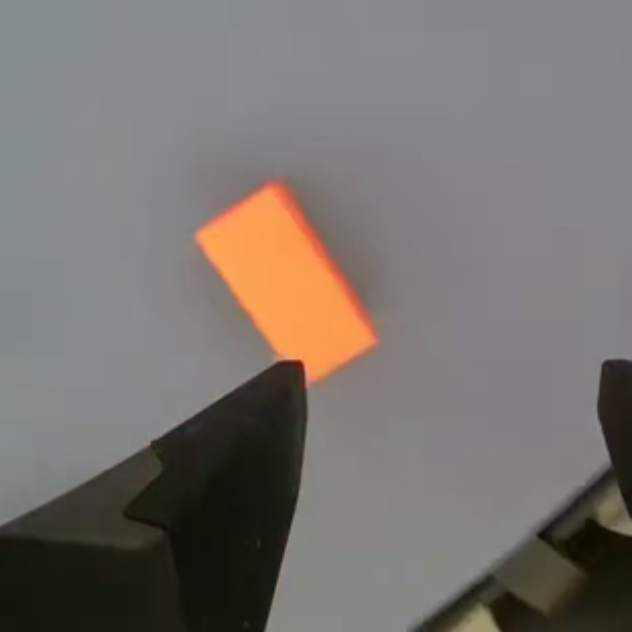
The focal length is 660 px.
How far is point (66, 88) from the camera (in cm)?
20.5
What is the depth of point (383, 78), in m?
0.216
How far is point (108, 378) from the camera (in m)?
0.228
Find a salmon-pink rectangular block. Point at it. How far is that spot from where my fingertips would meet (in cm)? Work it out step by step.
Where the fingertips would meet: at (456, 388), depth ≈ 11.0 cm
Salmon-pink rectangular block: at (261, 244), depth ≈ 20.2 cm
Forward = object depth - fingertip depth = 20.2 - 11.0 = 9.2 cm
Right of the fingertips ≈ -5.1 cm
Down from the fingertips ≈ -2.8 cm
Total distance = √(forward² + right² + down²) = √(9.2² + (-5.1)² + (-2.8)²) = 10.9 cm
